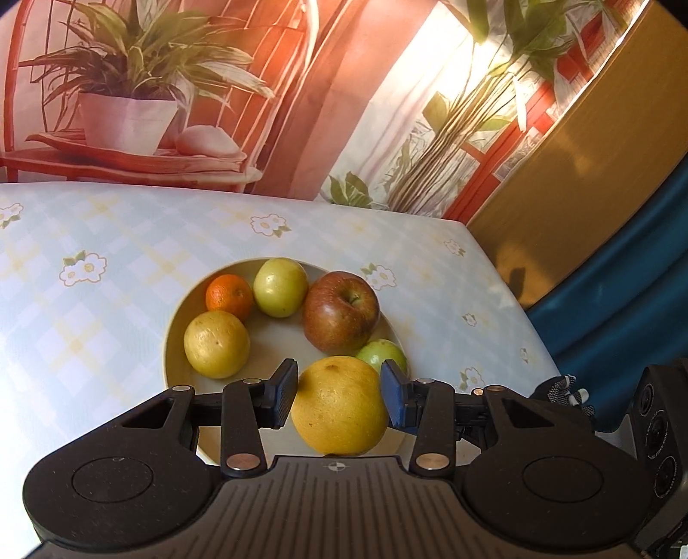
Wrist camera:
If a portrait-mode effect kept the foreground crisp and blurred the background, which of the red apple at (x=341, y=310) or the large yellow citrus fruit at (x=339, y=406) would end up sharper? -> the large yellow citrus fruit
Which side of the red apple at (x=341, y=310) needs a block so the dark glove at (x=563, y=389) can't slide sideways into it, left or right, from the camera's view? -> right
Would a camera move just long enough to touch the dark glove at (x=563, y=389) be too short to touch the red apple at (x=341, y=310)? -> no
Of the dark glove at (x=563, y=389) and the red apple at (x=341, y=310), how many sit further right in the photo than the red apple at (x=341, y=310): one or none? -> one
